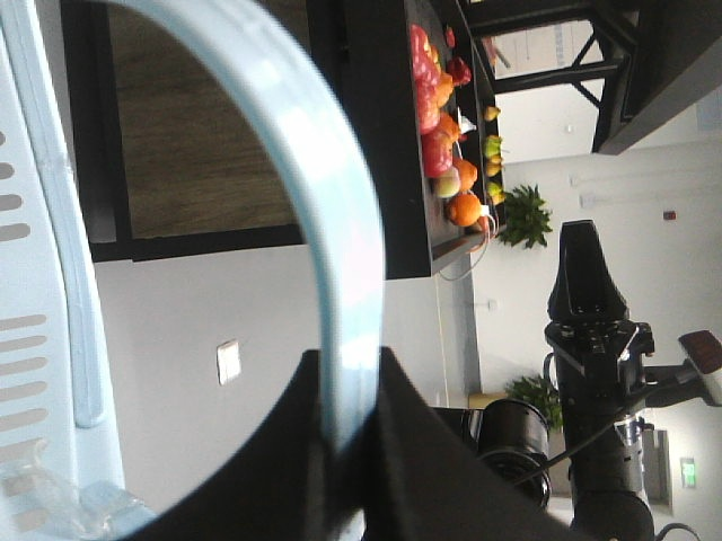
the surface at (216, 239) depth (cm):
109
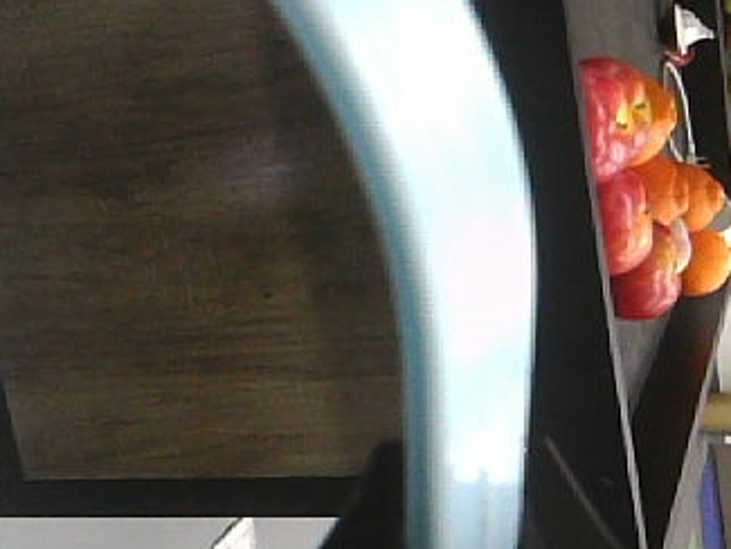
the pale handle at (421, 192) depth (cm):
6
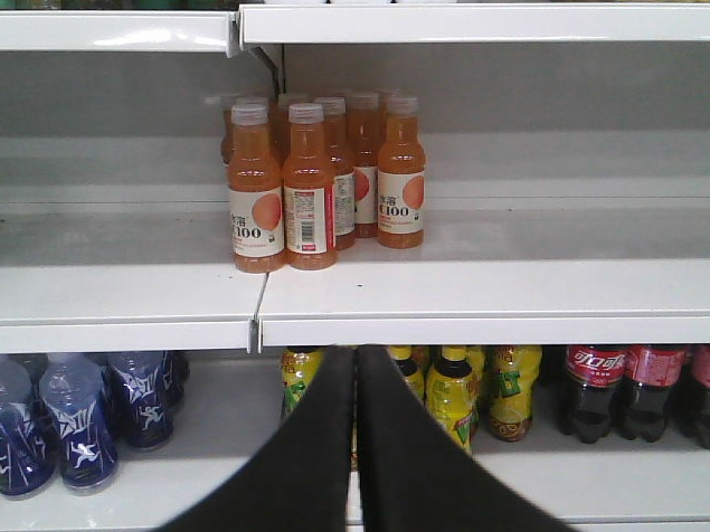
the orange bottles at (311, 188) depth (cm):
64
